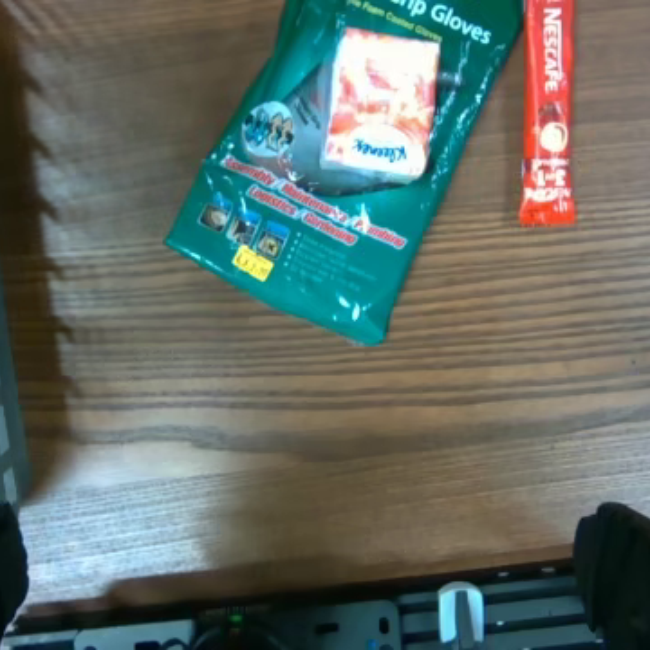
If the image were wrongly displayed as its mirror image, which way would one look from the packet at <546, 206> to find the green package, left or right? right
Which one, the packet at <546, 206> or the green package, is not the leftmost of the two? the packet
